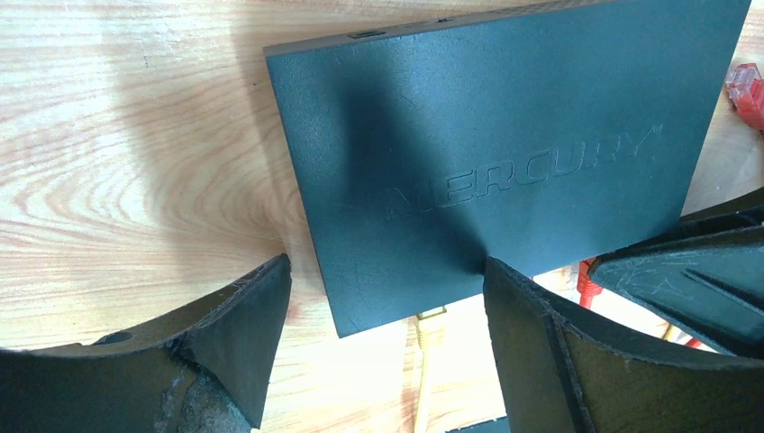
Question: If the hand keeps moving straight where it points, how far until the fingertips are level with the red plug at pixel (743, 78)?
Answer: 8.3 cm in the pointing direction.

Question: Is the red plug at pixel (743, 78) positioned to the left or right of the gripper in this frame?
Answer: The red plug at pixel (743, 78)? right.

